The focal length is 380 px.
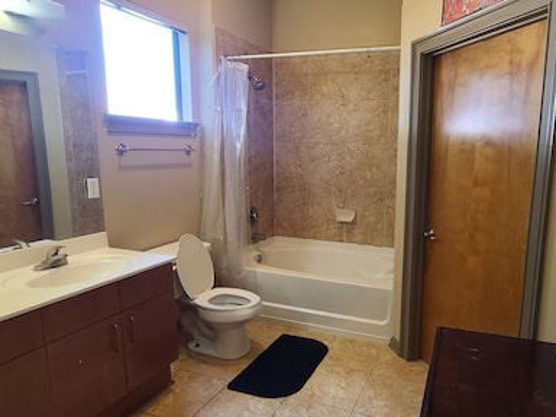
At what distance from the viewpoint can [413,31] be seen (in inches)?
81.7

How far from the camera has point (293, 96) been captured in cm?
366

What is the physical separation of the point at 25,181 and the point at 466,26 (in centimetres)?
230

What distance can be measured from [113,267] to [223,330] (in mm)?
855

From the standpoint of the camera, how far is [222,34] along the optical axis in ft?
10.3

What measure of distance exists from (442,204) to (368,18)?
1.99 metres

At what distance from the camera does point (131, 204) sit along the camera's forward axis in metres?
2.65

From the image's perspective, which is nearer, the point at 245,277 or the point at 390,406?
the point at 390,406

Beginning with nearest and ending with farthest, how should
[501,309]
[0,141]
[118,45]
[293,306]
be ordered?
[501,309]
[0,141]
[118,45]
[293,306]

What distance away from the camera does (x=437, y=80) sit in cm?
204

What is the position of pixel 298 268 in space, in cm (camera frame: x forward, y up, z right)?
(369, -58, 22)

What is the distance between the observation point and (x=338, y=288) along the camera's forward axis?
283 centimetres

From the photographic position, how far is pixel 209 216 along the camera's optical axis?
3172mm

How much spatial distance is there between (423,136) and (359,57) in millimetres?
1514

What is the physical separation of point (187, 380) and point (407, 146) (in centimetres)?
192

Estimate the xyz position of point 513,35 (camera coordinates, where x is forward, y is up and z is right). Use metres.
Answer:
(1.54, 0.77, 1.04)

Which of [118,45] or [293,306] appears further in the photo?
[293,306]

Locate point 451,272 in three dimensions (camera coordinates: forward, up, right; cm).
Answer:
(206, -37, 100)

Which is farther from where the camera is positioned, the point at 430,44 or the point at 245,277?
the point at 245,277

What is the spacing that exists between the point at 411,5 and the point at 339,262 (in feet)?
7.36

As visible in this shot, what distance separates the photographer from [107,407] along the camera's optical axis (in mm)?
1990

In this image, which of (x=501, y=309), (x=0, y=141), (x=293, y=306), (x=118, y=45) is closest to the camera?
(x=501, y=309)

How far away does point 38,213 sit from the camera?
86.5 inches
